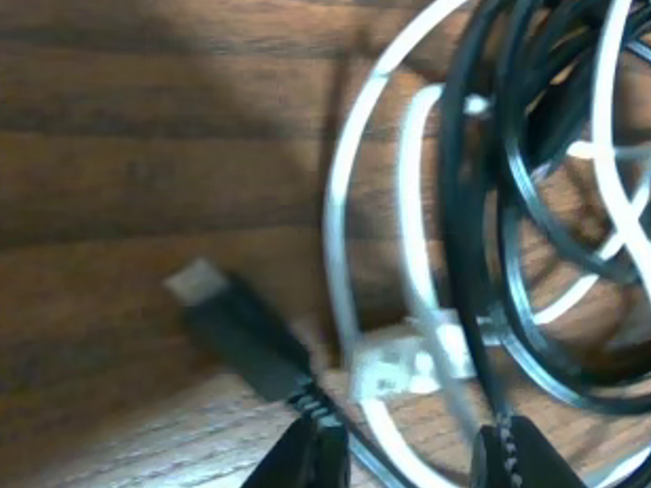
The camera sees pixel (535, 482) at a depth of 7.3 centimetres.
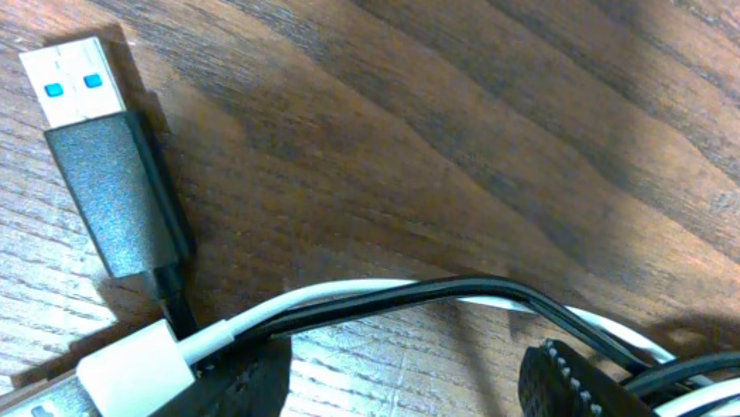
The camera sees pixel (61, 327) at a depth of 9.3 centimetres.
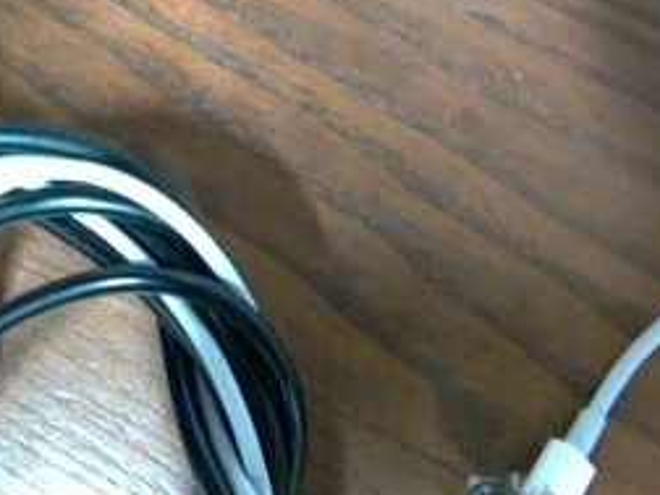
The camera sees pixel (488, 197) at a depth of 16.6 centimetres.
